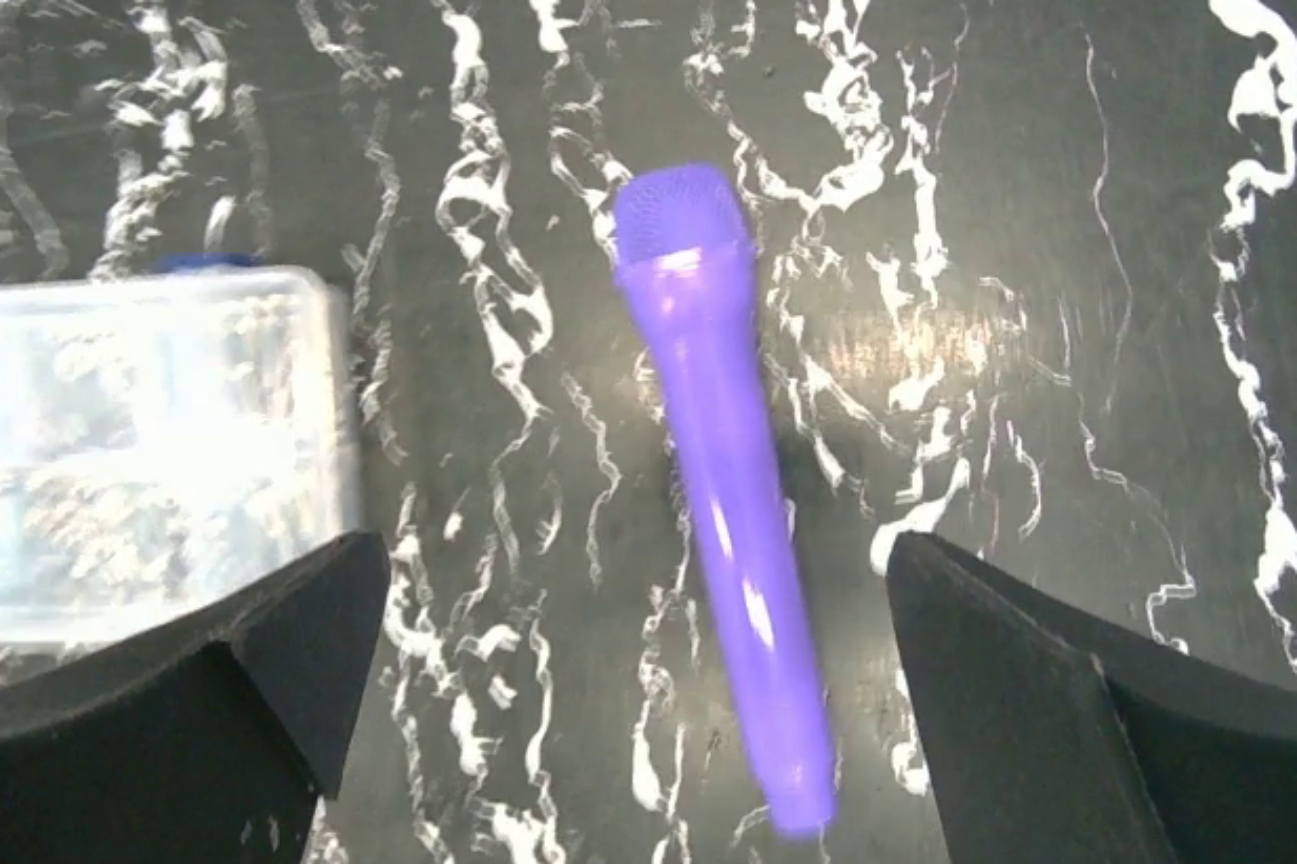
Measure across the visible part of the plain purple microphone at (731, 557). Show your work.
Actual span ≈ 23.3 cm
Endpoints: (670, 169), (774, 827)
Apparent span = √((774 - 670)² + (827 - 169)²) = 666 px
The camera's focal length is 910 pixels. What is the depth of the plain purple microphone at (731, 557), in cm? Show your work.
Distance from the camera = focal length × actual span / apparent span = 910 × 23.3 / 666 = 31.8 cm
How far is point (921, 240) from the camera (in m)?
0.327
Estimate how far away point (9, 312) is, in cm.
33.7
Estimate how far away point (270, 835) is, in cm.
10.4
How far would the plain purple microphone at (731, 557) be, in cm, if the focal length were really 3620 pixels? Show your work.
Distance from the camera = focal length × actual span / apparent span = 3620 × 23.3 / 666 = 126.6 cm
